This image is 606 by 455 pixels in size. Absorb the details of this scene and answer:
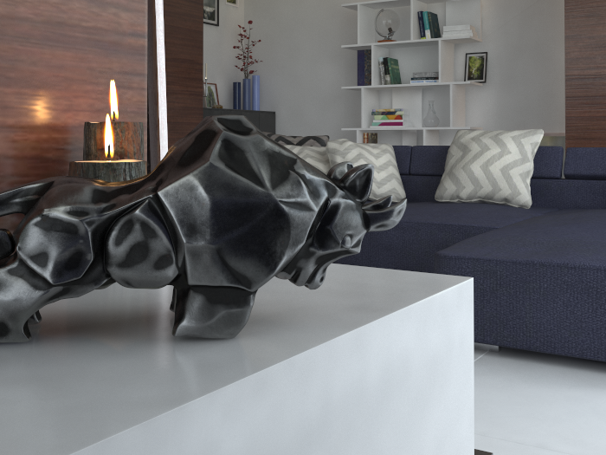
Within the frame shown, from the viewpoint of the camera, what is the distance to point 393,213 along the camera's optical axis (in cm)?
55

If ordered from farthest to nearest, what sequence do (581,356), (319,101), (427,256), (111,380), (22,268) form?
(319,101), (427,256), (581,356), (22,268), (111,380)

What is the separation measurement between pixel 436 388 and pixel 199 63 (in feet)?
19.0

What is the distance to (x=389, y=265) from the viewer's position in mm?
3399

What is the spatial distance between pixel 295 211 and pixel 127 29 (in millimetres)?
522

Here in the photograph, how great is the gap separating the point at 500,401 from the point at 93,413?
5.57 feet

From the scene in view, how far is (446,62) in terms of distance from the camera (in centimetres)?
612

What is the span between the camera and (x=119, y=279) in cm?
51

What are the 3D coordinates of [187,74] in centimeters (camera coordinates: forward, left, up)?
(607, 93, 123)

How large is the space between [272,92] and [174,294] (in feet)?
22.4

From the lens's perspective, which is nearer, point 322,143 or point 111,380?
point 111,380

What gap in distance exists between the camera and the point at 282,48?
282 inches

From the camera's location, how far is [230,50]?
23.7 feet

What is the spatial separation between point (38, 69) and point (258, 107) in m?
6.51

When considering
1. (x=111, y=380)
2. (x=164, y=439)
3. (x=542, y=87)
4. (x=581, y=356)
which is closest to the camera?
(x=164, y=439)

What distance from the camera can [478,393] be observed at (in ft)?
6.59

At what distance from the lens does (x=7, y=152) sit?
788mm

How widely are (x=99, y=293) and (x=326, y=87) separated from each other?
644 cm

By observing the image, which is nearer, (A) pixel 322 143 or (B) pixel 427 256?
(B) pixel 427 256

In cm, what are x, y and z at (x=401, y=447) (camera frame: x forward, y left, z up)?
(62, -8, -17)

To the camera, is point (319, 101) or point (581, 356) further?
point (319, 101)

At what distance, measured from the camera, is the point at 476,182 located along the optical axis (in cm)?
379

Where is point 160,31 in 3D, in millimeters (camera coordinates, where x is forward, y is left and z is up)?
(975, 187, 255)
